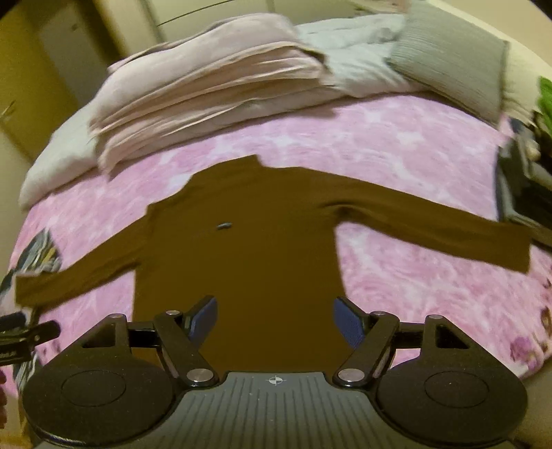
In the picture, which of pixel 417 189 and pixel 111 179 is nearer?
pixel 417 189

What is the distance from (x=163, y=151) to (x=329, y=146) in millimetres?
514

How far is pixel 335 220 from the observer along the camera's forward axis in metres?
0.479

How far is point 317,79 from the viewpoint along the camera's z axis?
0.601 metres

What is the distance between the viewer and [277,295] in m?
0.429

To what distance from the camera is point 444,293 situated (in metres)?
0.361

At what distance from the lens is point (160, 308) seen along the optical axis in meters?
0.458

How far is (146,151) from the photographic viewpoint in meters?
0.727

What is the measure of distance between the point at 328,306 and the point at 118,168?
811 millimetres

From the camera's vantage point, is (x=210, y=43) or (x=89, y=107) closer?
(x=210, y=43)

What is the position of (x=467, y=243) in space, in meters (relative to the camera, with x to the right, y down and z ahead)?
(0.388, 0.015, 0.390)

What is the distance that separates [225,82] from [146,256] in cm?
49.1

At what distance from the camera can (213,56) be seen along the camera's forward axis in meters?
0.539

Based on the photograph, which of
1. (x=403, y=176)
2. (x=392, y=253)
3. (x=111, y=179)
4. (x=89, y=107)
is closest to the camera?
(x=392, y=253)

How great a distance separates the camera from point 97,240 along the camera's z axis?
611 mm

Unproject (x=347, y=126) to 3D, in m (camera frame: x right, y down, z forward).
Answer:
(0.209, -0.297, 0.626)

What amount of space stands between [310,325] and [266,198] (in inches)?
11.18

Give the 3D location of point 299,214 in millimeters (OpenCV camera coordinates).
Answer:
(57, -42, 504)

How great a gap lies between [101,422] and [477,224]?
59.8 cm

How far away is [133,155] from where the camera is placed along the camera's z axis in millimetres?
730

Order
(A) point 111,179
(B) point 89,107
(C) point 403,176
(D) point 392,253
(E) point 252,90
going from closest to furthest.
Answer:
(D) point 392,253 < (C) point 403,176 < (E) point 252,90 < (A) point 111,179 < (B) point 89,107

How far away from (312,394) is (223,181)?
1.926 feet
